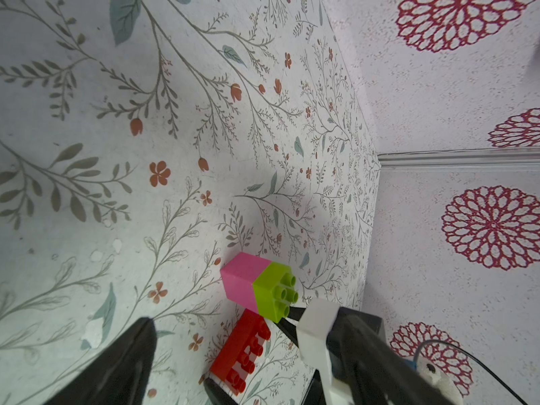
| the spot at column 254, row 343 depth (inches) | 8.6 |
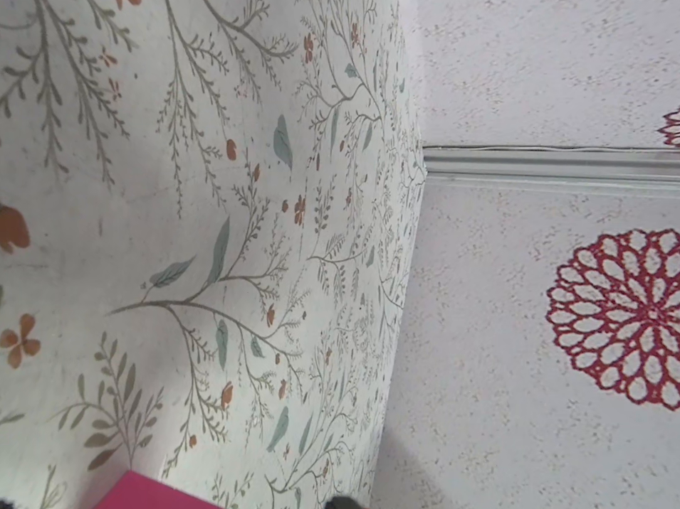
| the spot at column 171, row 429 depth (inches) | 6.6 |
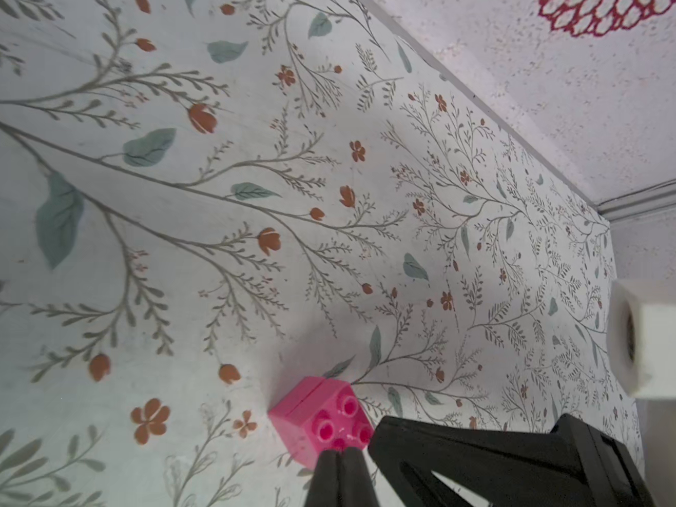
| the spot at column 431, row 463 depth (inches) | 5.0 |
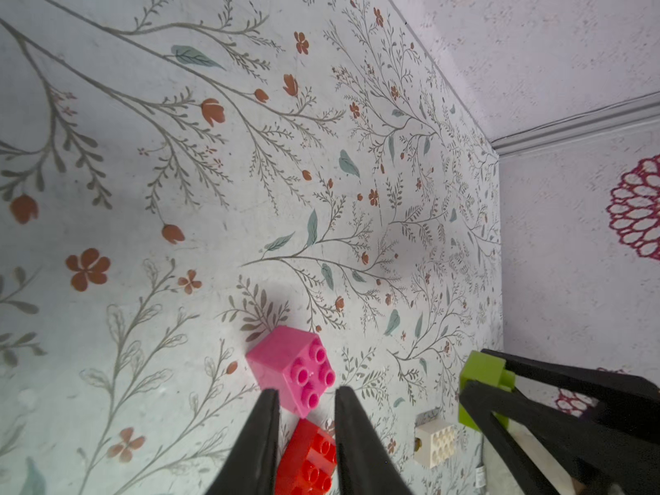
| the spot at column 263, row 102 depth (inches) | 7.4 |
